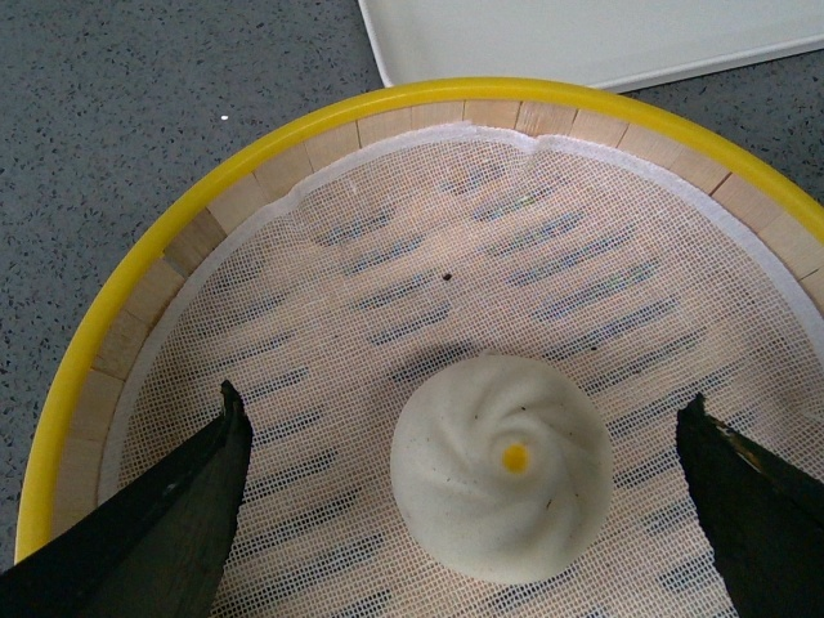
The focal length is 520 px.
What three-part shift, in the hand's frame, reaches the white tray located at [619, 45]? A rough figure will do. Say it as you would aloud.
Nine centimetres to the right, six centimetres up, twenty centimetres forward.

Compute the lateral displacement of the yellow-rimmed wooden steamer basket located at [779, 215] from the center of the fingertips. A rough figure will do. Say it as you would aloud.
Nine centimetres to the right.

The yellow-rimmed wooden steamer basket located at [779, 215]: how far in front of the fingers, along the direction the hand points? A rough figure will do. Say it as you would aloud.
Six centimetres.

